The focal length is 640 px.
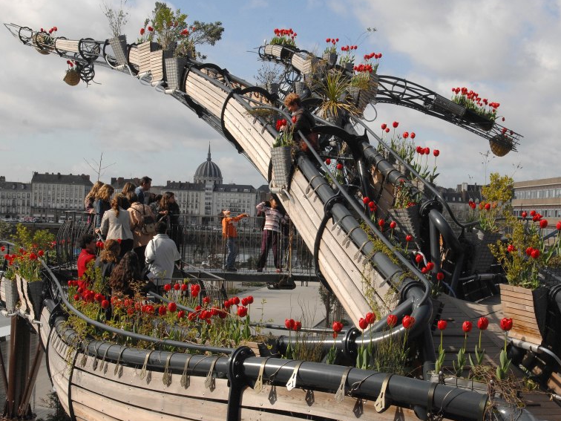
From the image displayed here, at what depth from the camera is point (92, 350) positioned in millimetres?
5155

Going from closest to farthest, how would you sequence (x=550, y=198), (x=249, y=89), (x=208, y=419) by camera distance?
(x=208, y=419), (x=249, y=89), (x=550, y=198)

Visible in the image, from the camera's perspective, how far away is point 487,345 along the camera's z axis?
4.88 metres

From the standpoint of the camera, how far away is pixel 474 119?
13589mm

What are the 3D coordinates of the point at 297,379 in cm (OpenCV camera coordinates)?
(10, 97, 366)

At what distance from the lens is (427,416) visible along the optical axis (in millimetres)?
3217

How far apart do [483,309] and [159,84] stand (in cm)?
809

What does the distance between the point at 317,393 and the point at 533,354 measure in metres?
1.93

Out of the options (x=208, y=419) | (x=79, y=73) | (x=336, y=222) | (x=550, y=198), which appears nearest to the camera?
(x=208, y=419)

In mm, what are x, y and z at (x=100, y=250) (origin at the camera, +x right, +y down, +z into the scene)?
(-2219, 494, 7870)

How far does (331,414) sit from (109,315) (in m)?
3.09

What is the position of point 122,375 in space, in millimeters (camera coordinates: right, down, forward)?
(-1178, 1225, 4745)

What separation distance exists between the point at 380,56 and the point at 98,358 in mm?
8214

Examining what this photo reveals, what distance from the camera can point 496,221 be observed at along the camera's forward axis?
22.3ft

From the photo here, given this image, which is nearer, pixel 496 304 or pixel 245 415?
pixel 245 415

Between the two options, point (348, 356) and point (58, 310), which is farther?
point (58, 310)

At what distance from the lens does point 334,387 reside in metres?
3.54

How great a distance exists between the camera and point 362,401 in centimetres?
345

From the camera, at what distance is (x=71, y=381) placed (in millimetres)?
5377

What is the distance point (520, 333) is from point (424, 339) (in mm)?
808

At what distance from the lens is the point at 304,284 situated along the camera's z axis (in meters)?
19.2

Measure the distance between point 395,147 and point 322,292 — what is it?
310 inches

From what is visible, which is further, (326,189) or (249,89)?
(249,89)
